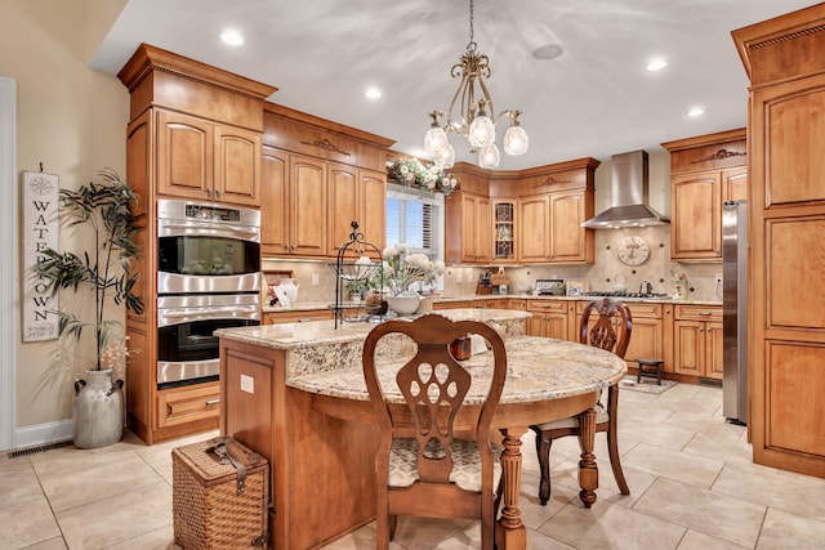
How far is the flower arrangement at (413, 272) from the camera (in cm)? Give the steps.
Opposite edges: (382, 269), (444, 269)
Real size ≈ 32.9 cm
Apparent size = 444 - 382 = 62 px
Focal length ≈ 450 px
Depth = focal length * real size / apparent size = 450 * 32.9 / 62 = 238.8 cm
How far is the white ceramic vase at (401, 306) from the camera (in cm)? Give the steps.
Opposite edges: (386, 302), (420, 302)
Real size ≈ 18.1 cm
Apparent size = 420 - 386 = 34 px
Depth = focal length * real size / apparent size = 450 * 18.1 / 34 = 239.6 cm
